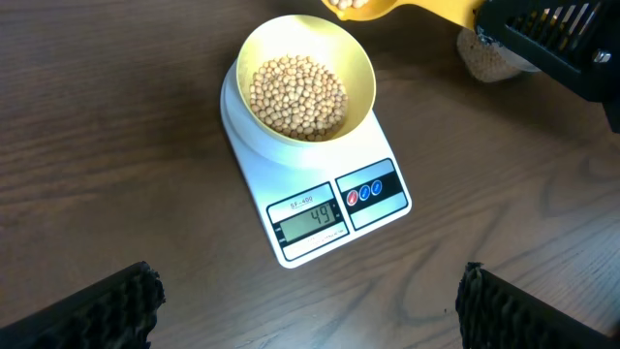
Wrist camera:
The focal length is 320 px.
**Question:** Does pointing the jaws straight at the pale yellow bowl @ (297,34) require an upward or a downward shift in the gripper camera image?
(A) up
(B) down
**Answer:** A

**Question:** So is the white scale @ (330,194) left of the fingers, or right of them?
(A) right
(B) left
**Answer:** A

**Question:** Does reaching the pale yellow bowl @ (297,34) mean moving the hand left or right?
(A) left
(B) right
**Answer:** A

